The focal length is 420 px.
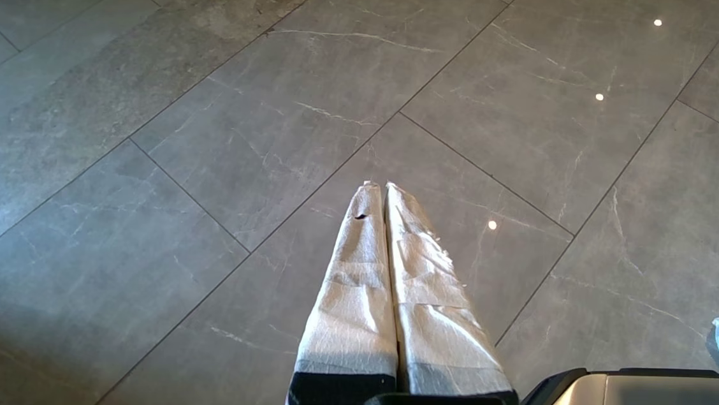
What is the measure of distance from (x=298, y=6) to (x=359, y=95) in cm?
30.6

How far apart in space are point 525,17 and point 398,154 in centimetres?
48.7

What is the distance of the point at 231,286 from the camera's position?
27.68 inches

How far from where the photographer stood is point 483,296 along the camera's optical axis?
2.316 ft

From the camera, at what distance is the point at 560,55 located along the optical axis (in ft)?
3.10

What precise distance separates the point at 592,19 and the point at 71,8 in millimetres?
1247

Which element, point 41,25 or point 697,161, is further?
point 41,25

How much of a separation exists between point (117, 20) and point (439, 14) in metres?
0.77

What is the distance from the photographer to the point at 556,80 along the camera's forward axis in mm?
915

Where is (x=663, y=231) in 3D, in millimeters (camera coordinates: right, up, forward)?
(549, -53, 767)

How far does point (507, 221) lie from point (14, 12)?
1.24 meters

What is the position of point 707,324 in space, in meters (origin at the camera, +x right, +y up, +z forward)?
(0.573, -0.202, 0.695)

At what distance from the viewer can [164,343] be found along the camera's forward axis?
659 mm

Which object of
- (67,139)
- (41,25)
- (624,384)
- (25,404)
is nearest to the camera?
(624,384)

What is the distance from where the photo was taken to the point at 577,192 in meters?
0.80

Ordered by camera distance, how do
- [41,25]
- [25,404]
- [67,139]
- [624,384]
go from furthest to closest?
[41,25]
[67,139]
[25,404]
[624,384]

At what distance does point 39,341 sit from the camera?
655 millimetres

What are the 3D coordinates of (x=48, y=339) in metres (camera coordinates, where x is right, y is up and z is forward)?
(-0.519, -0.229, 0.657)

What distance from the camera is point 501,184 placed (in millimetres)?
801

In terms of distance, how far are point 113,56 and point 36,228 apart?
0.43 metres

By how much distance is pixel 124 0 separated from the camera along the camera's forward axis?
1.01 m

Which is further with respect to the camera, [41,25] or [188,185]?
[41,25]
